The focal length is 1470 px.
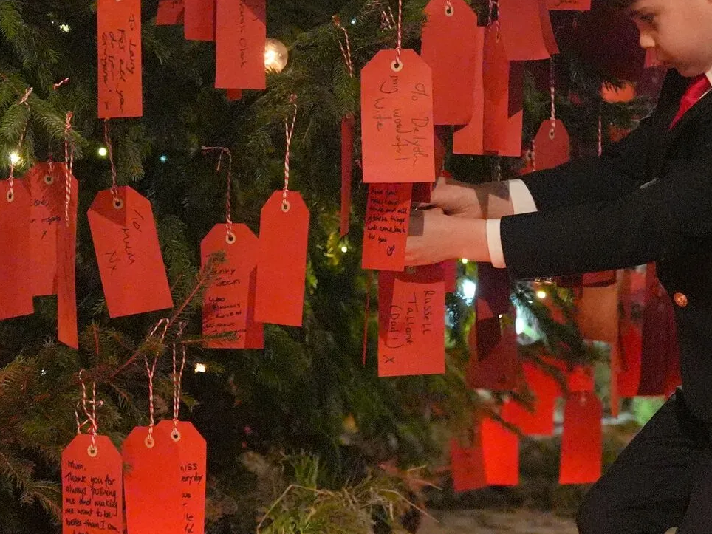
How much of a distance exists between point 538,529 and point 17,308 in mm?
2770

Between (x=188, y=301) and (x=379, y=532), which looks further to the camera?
(x=379, y=532)

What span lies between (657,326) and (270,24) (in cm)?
97

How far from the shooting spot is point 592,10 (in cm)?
282

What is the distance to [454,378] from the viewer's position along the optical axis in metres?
3.21

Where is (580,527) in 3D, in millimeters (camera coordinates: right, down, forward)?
(397, 462, 2570)

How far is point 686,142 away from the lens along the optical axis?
2.39 m

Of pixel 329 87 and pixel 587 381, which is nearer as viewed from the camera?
pixel 329 87

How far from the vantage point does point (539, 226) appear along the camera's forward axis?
2398 millimetres

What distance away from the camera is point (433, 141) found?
239cm

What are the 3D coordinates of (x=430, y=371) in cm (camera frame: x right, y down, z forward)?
(13, 18, 258)

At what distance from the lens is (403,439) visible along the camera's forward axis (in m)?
3.36

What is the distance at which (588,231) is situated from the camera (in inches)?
92.8

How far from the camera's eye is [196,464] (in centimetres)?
247

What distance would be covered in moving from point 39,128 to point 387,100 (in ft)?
1.95

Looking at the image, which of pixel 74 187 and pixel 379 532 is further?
pixel 379 532

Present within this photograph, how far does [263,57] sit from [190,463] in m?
0.68

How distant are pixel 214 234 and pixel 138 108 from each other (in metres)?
0.28

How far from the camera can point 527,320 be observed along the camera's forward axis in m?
3.11

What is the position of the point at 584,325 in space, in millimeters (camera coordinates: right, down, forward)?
(473, 120, 3028)

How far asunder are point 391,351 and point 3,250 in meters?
0.66
